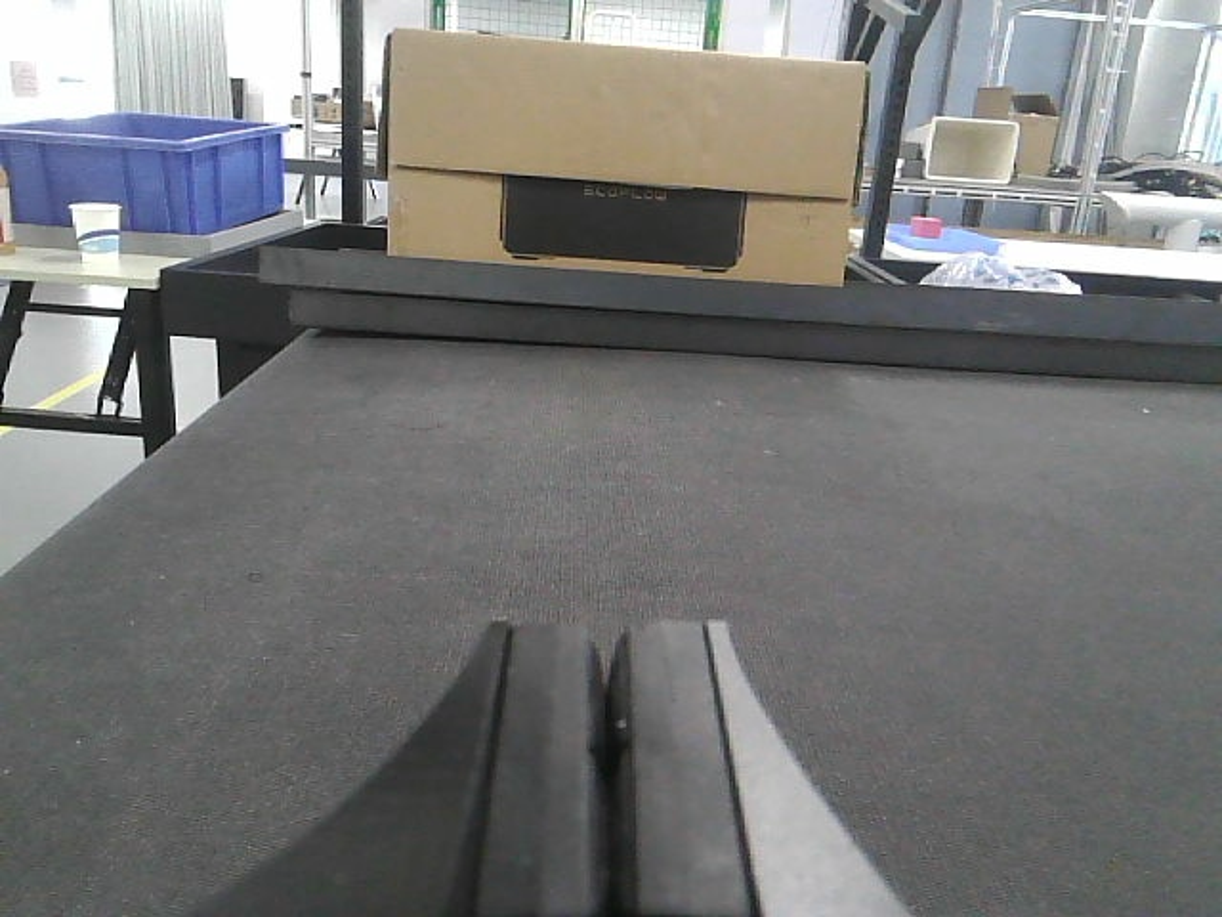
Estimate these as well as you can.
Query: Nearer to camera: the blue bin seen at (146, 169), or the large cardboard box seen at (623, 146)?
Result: The large cardboard box
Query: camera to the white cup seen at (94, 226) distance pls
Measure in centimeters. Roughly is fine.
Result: About 133 cm
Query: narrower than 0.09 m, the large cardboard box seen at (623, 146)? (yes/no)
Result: No
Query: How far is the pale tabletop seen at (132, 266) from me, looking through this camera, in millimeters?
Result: About 1314 mm
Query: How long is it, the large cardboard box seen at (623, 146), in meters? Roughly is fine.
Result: About 0.46 m
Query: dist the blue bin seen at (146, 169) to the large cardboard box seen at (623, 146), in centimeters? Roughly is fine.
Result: About 83 cm
